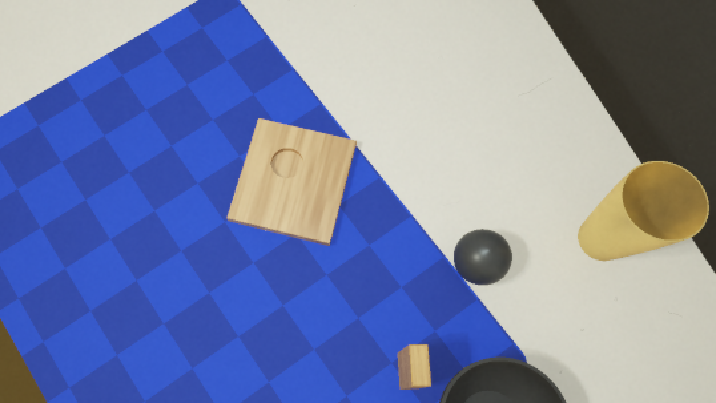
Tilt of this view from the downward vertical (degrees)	20
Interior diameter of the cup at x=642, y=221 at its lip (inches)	2.2
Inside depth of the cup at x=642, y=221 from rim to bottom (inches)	3.4
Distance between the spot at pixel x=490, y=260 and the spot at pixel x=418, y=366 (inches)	3.9
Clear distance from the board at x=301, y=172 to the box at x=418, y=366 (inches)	4.0
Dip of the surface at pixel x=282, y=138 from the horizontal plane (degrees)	0
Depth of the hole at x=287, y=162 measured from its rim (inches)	0.2
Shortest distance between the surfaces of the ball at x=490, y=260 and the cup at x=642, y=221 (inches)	2.4
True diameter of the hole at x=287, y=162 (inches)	1.1
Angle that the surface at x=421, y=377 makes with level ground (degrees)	0
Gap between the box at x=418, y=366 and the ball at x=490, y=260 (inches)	2.6
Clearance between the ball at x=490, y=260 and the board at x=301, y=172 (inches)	3.8
